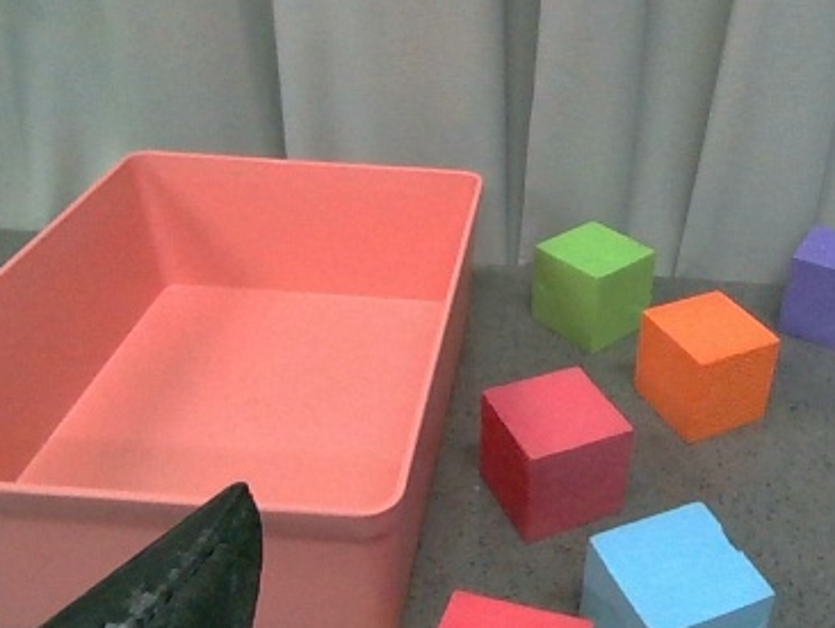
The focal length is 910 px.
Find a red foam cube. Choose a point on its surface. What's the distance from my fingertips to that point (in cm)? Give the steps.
Where the fingertips would meet: at (643, 519), depth: about 10.2 cm
Red foam cube: at (555, 437), depth: about 45.3 cm
Ahead = object depth - fingertip depth = 45.3 - 10.2 = 35.1 cm
Right of the fingertips: about -0.8 cm
Down from the fingertips: about 2.3 cm
Distance = sqrt(ahead^2 + right^2 + down^2) = sqrt(35.1^2 + (-0.8)^2 + 2.3^2) = 35.2 cm
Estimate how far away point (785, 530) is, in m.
0.490
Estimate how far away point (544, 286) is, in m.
0.636
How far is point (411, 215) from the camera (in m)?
0.626
